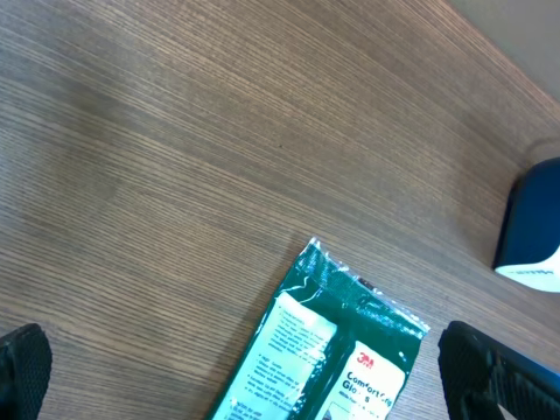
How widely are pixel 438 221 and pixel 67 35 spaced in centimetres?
32.4

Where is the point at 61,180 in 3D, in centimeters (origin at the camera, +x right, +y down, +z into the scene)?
(-13.1, -1.8, 21.6)

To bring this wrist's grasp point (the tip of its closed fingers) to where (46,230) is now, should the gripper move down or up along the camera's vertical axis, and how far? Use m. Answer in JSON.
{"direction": "up", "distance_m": 0.022}

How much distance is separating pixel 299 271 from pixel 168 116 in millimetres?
143

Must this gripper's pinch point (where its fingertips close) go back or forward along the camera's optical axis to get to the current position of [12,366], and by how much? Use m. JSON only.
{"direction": "back", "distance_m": 0.022}

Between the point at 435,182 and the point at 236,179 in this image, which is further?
the point at 435,182

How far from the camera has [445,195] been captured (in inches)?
14.09

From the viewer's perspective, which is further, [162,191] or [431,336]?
[431,336]

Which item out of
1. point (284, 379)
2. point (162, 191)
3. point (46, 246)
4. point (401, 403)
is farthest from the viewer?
point (401, 403)

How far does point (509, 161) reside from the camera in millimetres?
400

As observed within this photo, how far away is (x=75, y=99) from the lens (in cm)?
22.1

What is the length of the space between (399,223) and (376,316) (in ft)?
0.271

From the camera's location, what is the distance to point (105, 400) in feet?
0.730

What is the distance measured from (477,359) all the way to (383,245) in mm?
245

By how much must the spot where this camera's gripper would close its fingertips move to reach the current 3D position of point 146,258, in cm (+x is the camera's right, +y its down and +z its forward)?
(-7.7, -0.3, 14.2)

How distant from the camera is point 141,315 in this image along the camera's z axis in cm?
23.4

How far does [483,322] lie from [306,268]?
205mm

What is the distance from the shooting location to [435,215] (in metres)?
0.352

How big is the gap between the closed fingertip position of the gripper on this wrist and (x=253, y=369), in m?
0.174

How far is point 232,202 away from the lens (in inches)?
10.43

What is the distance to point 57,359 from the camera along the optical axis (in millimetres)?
211

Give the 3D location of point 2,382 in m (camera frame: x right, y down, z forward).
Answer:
(-0.056, 0.035, 0.071)

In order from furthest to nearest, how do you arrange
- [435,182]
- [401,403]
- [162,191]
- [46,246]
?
1. [435,182]
2. [401,403]
3. [162,191]
4. [46,246]

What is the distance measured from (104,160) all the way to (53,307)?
0.093m

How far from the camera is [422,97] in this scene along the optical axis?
0.350 meters

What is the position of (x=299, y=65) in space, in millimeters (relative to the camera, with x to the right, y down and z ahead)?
(14, -111, 294)

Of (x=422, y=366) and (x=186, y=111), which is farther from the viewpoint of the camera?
(x=422, y=366)
